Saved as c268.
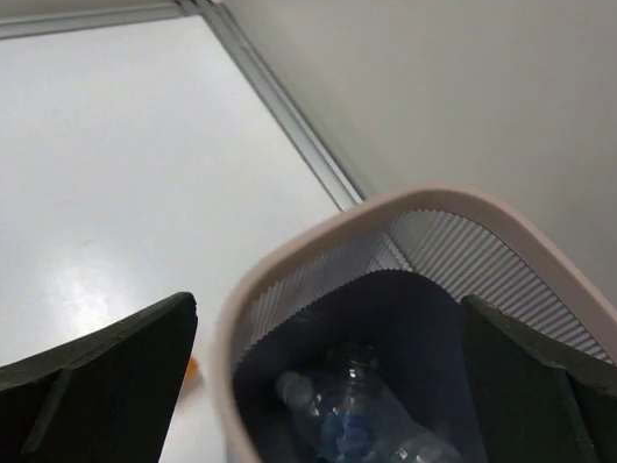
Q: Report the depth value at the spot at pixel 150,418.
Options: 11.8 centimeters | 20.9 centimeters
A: 11.8 centimeters
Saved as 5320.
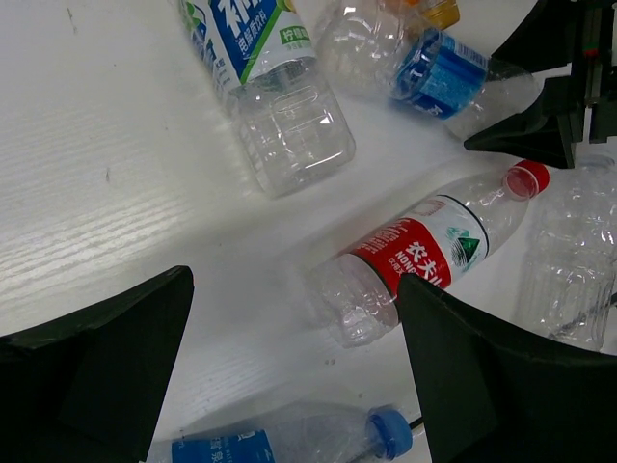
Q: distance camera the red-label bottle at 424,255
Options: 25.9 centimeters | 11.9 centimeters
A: 25.9 centimeters
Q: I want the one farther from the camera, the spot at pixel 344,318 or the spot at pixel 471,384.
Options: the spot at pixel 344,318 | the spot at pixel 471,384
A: the spot at pixel 344,318
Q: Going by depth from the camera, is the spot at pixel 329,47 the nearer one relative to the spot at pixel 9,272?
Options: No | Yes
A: No
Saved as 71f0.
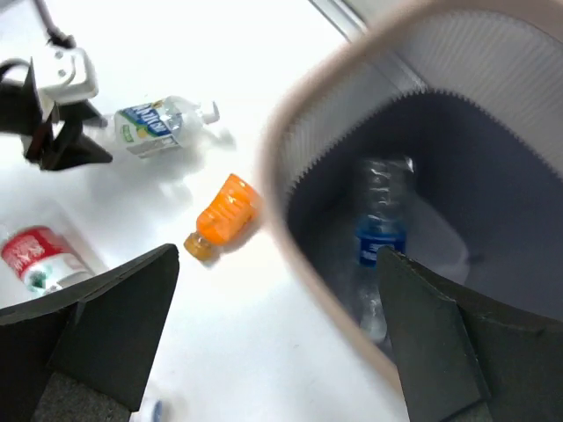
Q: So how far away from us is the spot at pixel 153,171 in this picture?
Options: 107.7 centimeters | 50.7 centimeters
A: 50.7 centimeters
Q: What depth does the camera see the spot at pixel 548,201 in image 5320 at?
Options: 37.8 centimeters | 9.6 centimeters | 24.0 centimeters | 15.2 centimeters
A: 37.8 centimeters
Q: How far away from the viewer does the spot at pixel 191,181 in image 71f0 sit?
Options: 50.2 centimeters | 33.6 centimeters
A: 50.2 centimeters
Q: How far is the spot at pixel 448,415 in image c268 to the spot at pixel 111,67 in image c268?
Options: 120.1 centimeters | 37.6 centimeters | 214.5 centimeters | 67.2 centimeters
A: 67.2 centimeters
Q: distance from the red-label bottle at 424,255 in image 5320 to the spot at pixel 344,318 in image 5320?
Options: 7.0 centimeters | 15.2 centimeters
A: 7.0 centimeters
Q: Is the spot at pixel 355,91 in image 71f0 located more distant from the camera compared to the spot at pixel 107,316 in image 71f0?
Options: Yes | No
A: Yes
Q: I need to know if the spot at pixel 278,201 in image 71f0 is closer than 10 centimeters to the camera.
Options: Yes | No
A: No
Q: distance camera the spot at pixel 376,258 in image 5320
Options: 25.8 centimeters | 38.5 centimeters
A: 25.8 centimeters
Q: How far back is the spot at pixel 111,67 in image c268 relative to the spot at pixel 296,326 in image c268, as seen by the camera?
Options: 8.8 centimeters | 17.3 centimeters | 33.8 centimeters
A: 33.8 centimeters
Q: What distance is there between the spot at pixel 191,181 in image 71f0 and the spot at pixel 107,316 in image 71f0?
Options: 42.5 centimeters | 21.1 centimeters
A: 42.5 centimeters
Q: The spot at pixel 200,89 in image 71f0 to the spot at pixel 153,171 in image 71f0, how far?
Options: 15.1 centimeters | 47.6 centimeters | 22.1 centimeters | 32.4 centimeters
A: 15.1 centimeters
